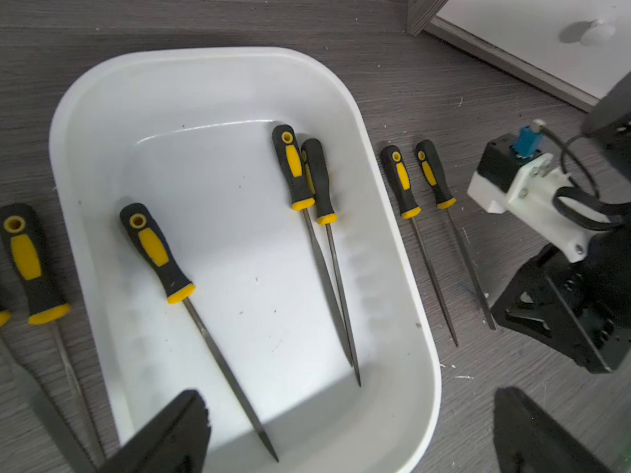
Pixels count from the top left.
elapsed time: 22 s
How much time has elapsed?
22 seconds
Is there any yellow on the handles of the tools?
Yes, there is.
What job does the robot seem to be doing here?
It seems to be moving hand tools into or out of a white tub.
Estimate depth: the spot at pixel (487, 81). I need it in meters. No need to be exact. Format: JSON
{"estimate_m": 0.37}
Would you say the spot at pixel (424, 38) is behind the storage box @ (206, 54), depth-wise, from the camera's view? Format: JSON
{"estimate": true}
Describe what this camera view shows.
A white plastic tub sits on a grey wood-look surface with three thin metal tools inside it. More tools with black and yellow handles lie on the surface to its left and right. Part of a black and white robotic device with cables is at the right, near a white panel with a round knob.
